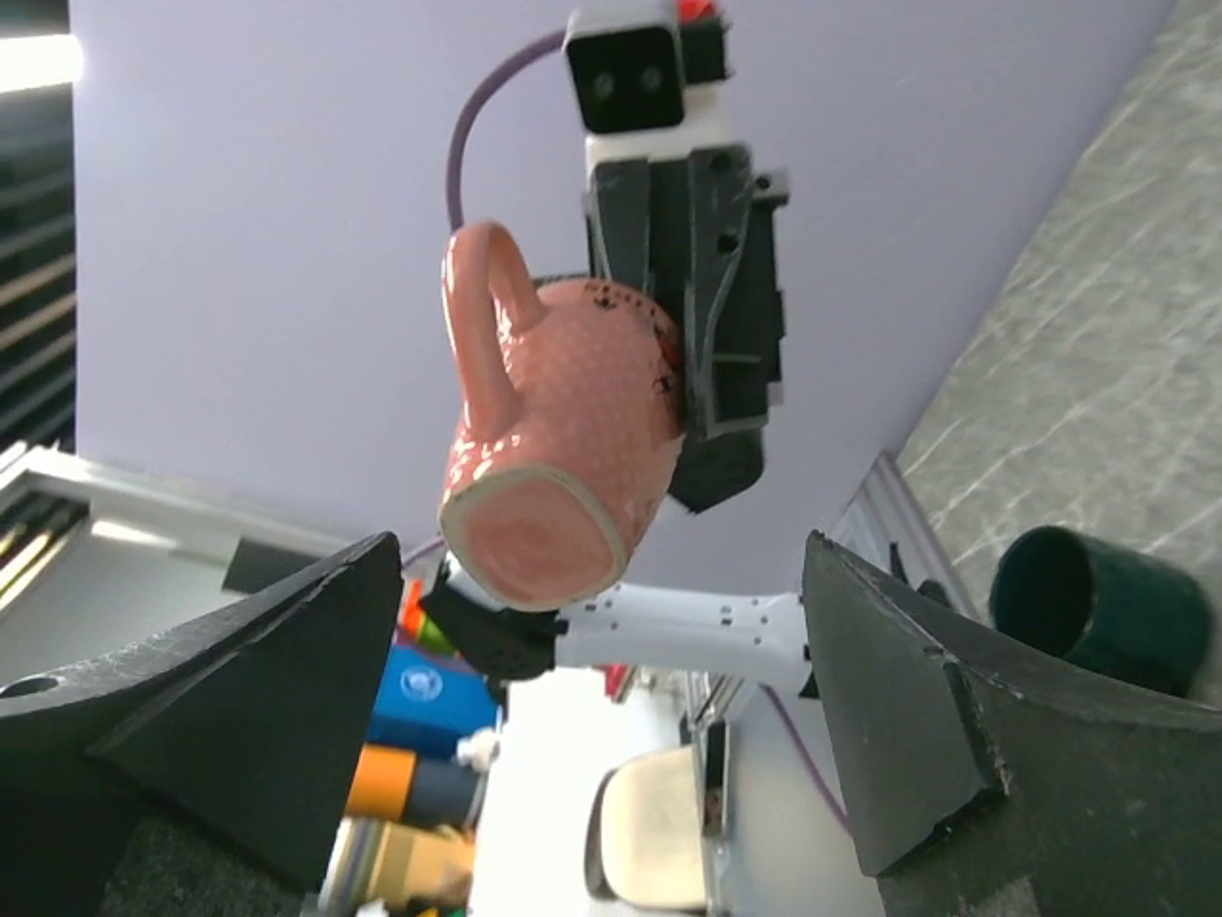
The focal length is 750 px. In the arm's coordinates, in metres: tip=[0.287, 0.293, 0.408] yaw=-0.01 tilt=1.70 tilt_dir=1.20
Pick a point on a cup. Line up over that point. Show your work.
Cup: pixel (564, 449)
Where the gripper would land: right of the image
Gap right in the image ≈ 0.000 m
Gap up in the image ≈ 0.035 m
Image right, in the arm's axes = (cos(yaw), sin(yaw)) = (cos(-0.01), sin(-0.01)) = (1.000, -0.010)
Image up, in the arm's axes = (-sin(yaw), cos(yaw)) = (0.010, 1.000)
Move = gap right × image right + gap up × image up = 0.000 × (1.000, -0.010) + 0.035 × (0.010, 1.000) = (0.000, 0.035) m
New position = tip + move = (0.287, 0.293) + (0.000, 0.035) = (0.287, 0.328) m
Length of the move = √(0.000² + 0.035²) = 0.035 m
Lined up already (within 0.02 m)? 0.035 ≥ 0.02, so no
